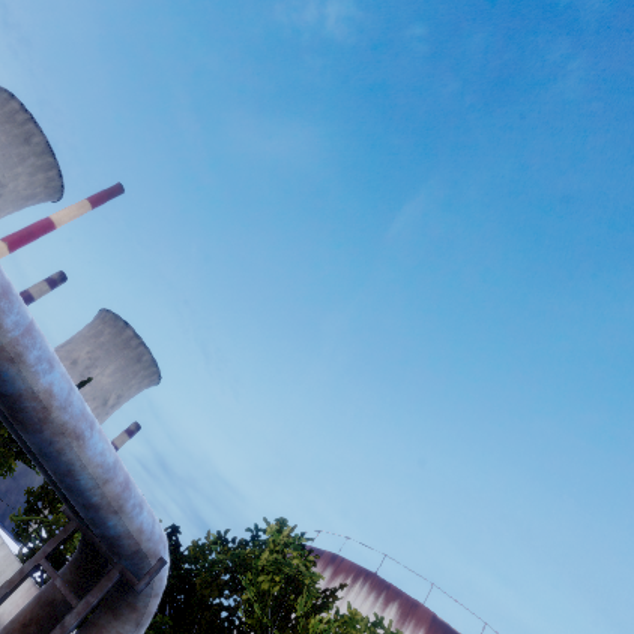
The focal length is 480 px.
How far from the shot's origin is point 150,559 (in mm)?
5469

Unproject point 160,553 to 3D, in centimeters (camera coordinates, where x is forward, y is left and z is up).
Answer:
(557, 181, -260)

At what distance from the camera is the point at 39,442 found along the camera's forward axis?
4.20m

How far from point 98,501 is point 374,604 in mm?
75524

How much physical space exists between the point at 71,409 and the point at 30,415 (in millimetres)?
335

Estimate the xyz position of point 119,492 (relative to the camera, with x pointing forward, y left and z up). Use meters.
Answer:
(4.91, 2.03, -1.72)

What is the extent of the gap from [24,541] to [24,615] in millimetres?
15523

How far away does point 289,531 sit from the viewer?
13.0m

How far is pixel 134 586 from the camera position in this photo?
204 inches

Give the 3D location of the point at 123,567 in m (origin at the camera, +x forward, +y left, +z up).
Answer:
(5.37, 2.13, -2.66)

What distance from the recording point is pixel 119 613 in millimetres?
5492

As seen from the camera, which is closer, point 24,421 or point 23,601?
point 24,421

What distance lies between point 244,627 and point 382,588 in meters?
66.9

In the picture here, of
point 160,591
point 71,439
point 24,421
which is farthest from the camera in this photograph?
point 160,591

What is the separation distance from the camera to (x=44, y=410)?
4060 millimetres

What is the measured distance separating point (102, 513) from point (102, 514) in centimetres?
2

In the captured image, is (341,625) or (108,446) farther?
(341,625)

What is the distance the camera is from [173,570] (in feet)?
43.5

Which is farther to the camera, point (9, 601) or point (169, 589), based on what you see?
point (169, 589)

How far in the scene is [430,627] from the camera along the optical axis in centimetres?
6750

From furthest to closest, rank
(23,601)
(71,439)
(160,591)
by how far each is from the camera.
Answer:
1. (23,601)
2. (160,591)
3. (71,439)

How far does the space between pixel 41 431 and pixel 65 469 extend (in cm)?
50

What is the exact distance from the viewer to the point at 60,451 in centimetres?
431
